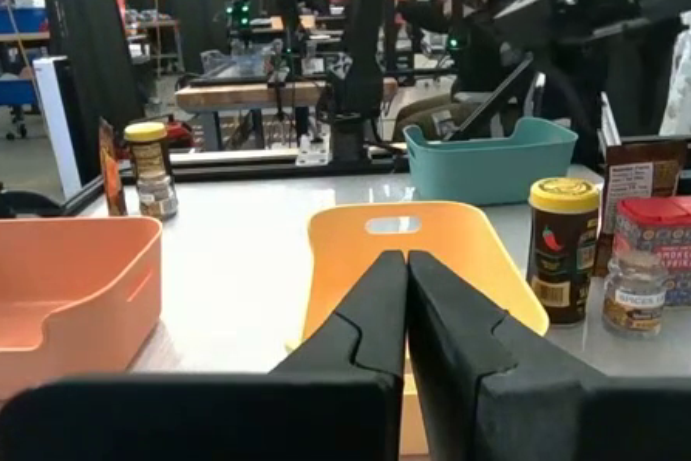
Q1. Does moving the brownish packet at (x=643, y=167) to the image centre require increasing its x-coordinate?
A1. No.

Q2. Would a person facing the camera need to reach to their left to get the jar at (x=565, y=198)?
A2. Yes.

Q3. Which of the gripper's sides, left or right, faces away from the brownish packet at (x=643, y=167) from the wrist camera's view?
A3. Left.

